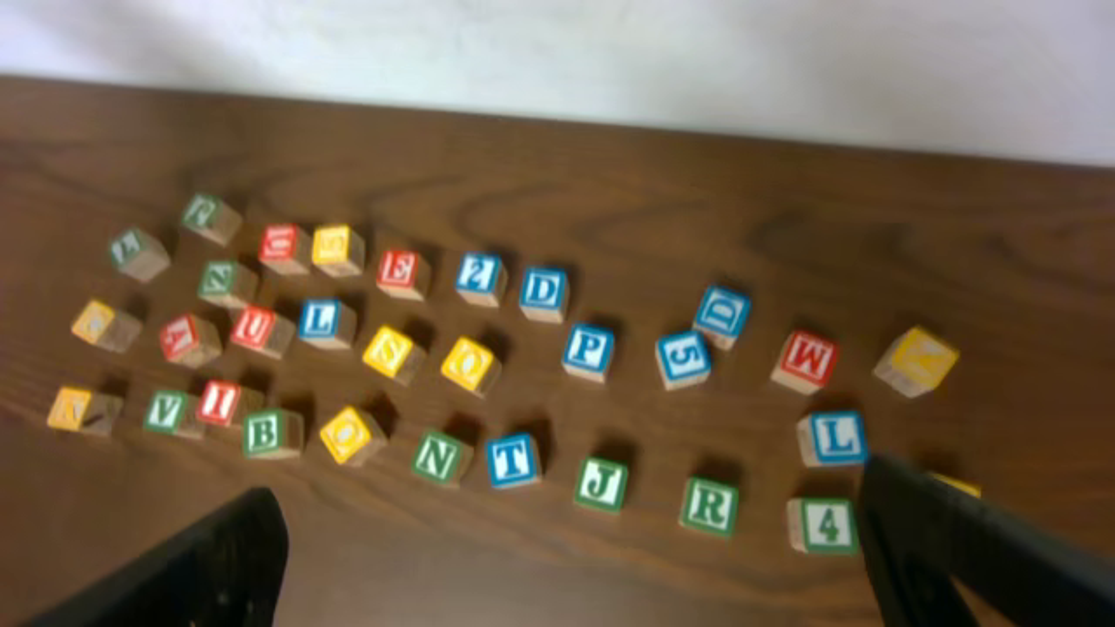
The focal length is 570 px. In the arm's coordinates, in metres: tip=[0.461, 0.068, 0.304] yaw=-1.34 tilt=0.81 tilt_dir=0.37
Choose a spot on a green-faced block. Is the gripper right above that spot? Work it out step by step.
Green-faced block: pixel (601, 485)
Where the gripper would land: (616, 530)
Gap right in the picture ≈ -0.008 m
Gap up in the picture ≈ 0.028 m
Picture right, in the arm's axes = (cos(yaw), sin(yaw)) = (cos(-1.34), sin(-1.34)) = (0.229, -0.973)
Picture up, in the arm's axes = (-sin(yaw), cos(yaw)) = (0.973, 0.229)
Move = gap right × picture right + gap up × picture up = -0.008 × (0.229, -0.973) + 0.028 × (0.973, 0.229) = (0.025, 0.014) m
Goal = tip + move = (0.461, 0.068) + (0.025, 0.014) = (0.486, 0.082) m
Length of the move = √(0.025² + 0.014²) = 0.029 m
Lined up (within 0.02 m)? 0.029 ≥ 0.02, so no
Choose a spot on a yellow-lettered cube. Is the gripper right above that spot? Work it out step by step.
Yellow-lettered cube: pixel (471, 366)
Where the gripper would land: (616, 530)
Gap right in the picture ≈ -0.099 m
Gap up in the picture ≈ 0.108 m
Picture right, in the arm's axes = (cos(yaw), sin(yaw)) = (cos(-1.34), sin(-1.34)) = (0.229, -0.973)
Picture up, in the arm's axes = (-sin(yaw), cos(yaw)) = (0.973, 0.229)
Move = gap right × picture right + gap up × picture up = -0.099 × (0.229, -0.973) + 0.108 × (0.973, 0.229) = (0.082, 0.121) m
Goal = tip + move = (0.461, 0.068) + (0.082, 0.121) = (0.543, 0.189) m
Length of the move = √(0.082² + 0.121²) = 0.146 m
Lined up (within 0.02 m)? 0.146 ≥ 0.02, so no
